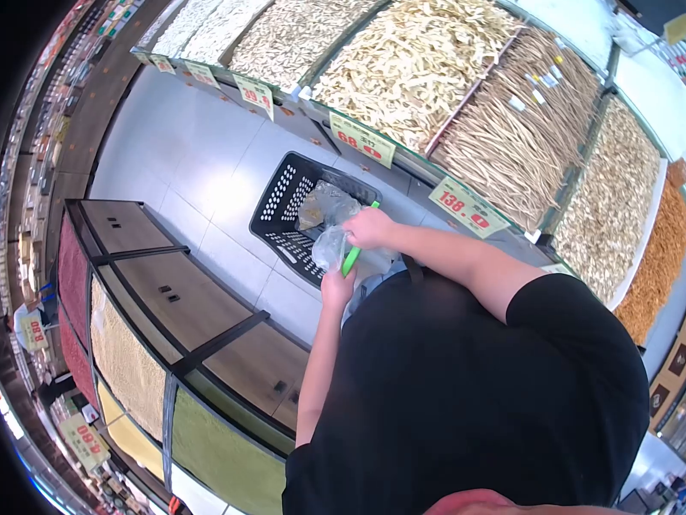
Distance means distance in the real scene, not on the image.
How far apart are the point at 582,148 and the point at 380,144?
2.149 feet

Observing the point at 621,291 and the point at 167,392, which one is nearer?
the point at 621,291

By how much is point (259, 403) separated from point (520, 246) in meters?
1.04

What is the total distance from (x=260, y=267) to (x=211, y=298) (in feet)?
1.26

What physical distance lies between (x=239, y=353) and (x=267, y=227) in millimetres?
572

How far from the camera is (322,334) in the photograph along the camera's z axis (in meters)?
0.52

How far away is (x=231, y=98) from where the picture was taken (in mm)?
1399

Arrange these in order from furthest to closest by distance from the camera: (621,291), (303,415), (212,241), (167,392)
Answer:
(212,241) > (167,392) > (621,291) > (303,415)

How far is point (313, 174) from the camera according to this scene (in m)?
1.30

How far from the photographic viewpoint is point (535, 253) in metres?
0.61

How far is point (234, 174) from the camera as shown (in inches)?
64.67

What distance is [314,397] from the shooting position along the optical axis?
16.69 inches

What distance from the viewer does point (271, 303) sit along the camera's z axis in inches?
63.29

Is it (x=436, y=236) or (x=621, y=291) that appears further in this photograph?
(x=621, y=291)

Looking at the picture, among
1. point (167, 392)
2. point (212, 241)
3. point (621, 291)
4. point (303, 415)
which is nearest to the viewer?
point (303, 415)

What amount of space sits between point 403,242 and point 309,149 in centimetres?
116.0

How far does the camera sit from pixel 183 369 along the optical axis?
0.78 metres

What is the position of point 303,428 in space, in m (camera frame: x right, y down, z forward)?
(-0.077, 0.285, 0.376)

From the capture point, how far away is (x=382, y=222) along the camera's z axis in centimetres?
56.6

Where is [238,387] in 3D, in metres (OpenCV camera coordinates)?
(-0.418, 0.485, 0.877)

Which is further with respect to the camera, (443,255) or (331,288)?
(331,288)

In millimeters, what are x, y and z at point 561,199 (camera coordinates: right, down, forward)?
(640, -184, 574)

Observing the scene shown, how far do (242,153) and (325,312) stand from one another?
4.692 feet
